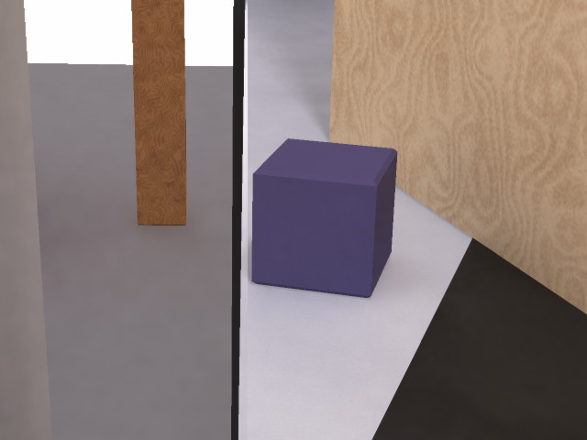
Input: I'd like the distance from the camera to the block at x=323, y=216.
Output: 0.30 m.
Input: How much distance separates the camera from pixel x=204, y=129?
Output: 3.79 m.
Input: what is distance between the block at x=323, y=216 and pixel x=542, y=306
Output: 0.07 m.
